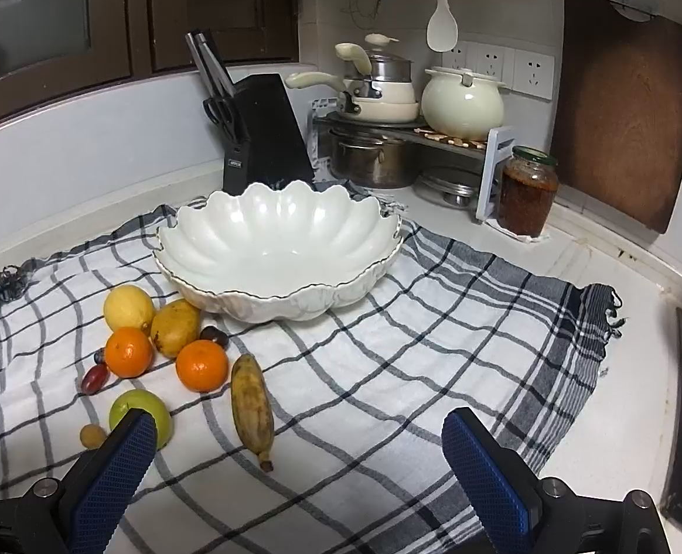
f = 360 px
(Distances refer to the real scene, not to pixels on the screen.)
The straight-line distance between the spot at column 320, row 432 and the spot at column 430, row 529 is 118 millimetres.
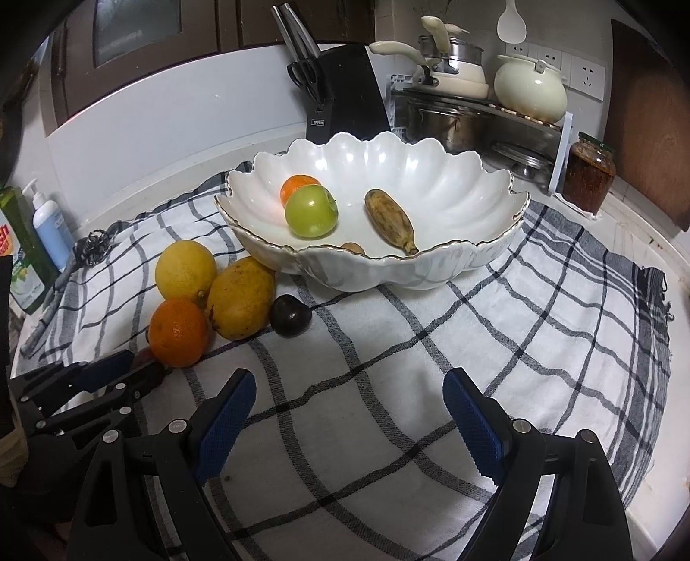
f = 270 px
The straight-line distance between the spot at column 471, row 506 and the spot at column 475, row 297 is 154 millimetres.
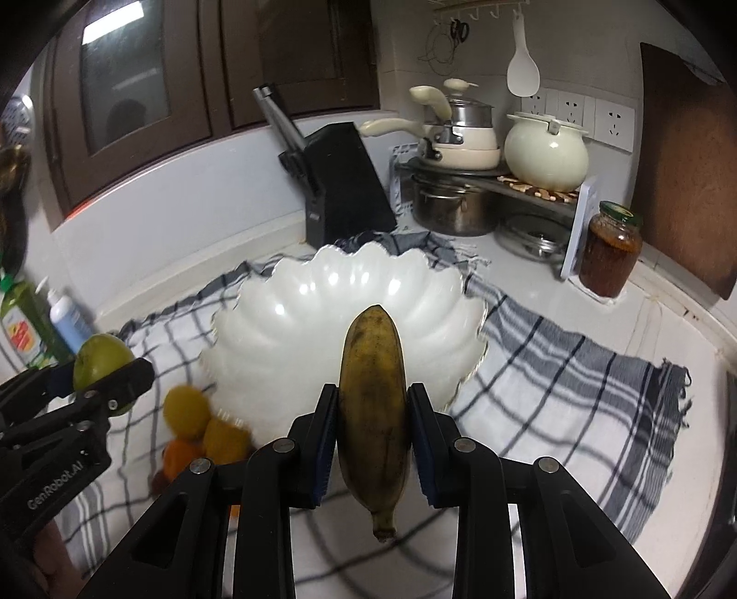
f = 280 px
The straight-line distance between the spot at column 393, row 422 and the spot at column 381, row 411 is 6 millimetres.
